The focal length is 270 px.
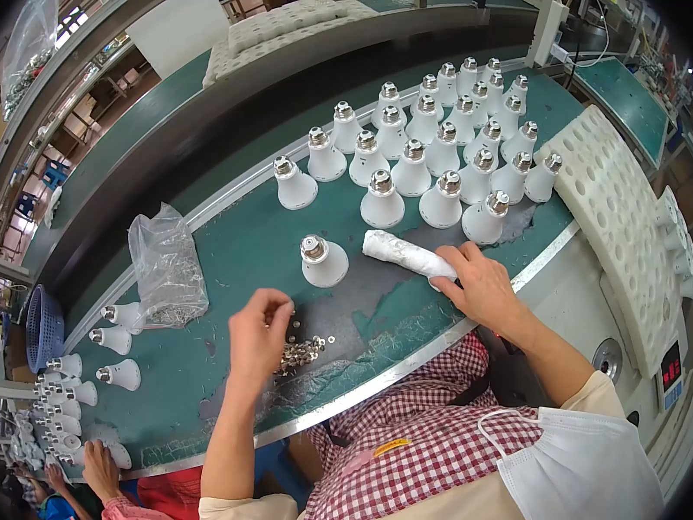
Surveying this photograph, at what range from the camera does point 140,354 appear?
0.368 metres

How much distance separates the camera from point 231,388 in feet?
0.795

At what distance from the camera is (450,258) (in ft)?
0.990

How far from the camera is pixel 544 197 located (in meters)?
0.349

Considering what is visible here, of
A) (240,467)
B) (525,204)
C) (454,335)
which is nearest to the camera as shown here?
(240,467)

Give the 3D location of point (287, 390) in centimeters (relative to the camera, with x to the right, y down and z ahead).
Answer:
(-8.0, 17.8, 32.7)

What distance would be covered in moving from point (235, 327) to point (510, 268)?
36.9 cm

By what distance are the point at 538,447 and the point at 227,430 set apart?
0.300 meters

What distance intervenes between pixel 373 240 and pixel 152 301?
381mm

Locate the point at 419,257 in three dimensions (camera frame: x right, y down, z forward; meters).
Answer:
(0.092, -0.004, 0.327)

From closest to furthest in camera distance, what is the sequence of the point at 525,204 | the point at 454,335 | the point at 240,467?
1. the point at 240,467
2. the point at 454,335
3. the point at 525,204

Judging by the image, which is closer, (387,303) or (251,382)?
(251,382)

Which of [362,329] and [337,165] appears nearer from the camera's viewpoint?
[362,329]

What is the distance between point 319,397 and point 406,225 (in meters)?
0.268

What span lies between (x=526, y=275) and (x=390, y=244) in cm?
21.3

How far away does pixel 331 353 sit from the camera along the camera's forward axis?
336 millimetres

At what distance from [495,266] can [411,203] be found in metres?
0.160

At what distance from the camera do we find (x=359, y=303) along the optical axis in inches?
13.79

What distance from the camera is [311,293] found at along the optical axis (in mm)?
364

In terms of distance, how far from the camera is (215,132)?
52.5cm

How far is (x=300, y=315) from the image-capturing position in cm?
35.7

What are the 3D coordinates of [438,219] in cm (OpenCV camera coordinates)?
(13.1, -5.8, 35.8)

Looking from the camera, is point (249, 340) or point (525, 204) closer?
point (249, 340)
